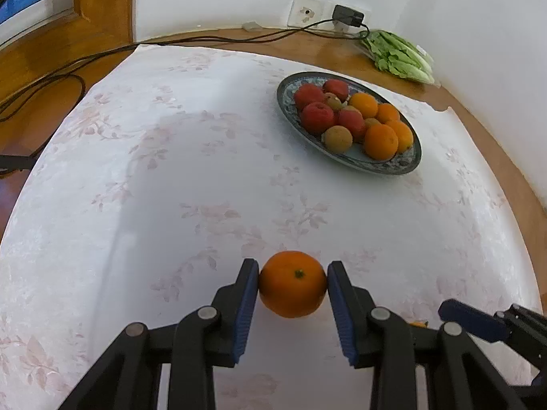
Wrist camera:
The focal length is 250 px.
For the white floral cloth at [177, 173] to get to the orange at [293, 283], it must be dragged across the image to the right.
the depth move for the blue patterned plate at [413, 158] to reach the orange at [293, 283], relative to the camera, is closer
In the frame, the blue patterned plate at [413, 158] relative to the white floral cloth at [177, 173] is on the right.
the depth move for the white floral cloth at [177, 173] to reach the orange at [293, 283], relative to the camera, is closer
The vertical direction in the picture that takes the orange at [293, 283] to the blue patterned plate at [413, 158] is up.
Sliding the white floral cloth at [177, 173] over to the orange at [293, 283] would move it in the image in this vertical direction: down.
